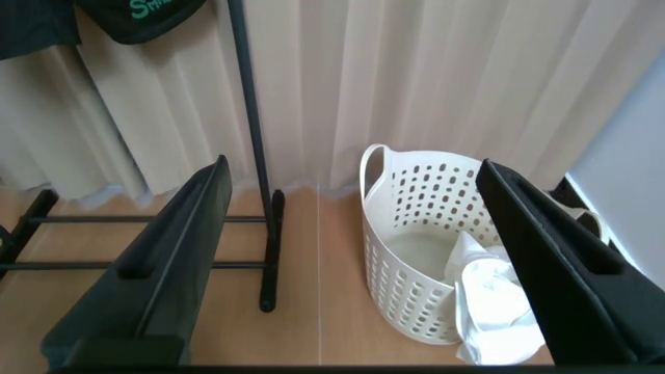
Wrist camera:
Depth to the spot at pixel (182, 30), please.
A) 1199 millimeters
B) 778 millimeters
B

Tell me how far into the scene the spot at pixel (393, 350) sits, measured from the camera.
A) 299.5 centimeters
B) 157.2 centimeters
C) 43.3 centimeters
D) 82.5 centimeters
D

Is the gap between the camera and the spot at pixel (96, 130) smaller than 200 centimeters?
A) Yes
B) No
A

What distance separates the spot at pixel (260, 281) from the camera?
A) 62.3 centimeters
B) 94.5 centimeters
B

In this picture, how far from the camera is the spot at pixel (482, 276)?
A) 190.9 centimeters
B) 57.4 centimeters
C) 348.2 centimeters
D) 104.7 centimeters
B

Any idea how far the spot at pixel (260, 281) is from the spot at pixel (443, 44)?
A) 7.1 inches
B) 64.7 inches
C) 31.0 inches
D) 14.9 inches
C

